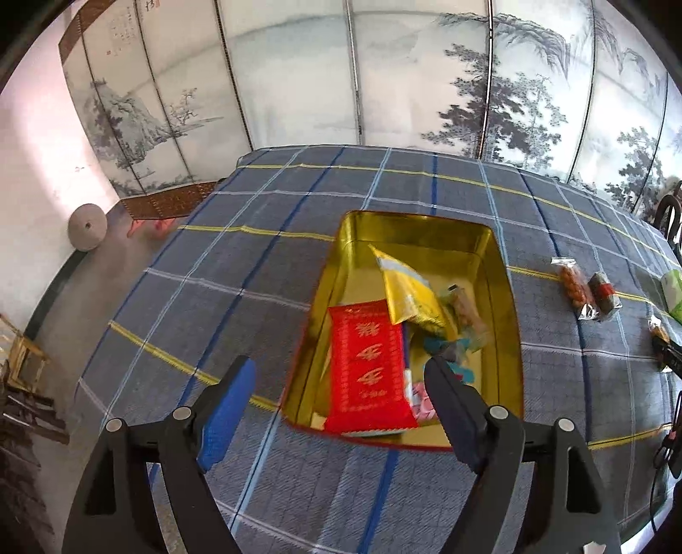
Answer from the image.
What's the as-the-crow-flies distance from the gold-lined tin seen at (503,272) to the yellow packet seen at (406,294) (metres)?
Close to 0.110 m.
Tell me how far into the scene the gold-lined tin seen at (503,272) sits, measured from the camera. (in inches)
Maybe 8.7 in.
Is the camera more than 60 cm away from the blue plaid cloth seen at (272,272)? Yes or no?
No
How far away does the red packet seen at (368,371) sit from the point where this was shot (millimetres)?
177 mm from the camera.
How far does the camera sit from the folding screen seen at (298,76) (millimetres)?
About 762 mm from the camera.
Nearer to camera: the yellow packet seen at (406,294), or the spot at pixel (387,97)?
That would be the yellow packet seen at (406,294).
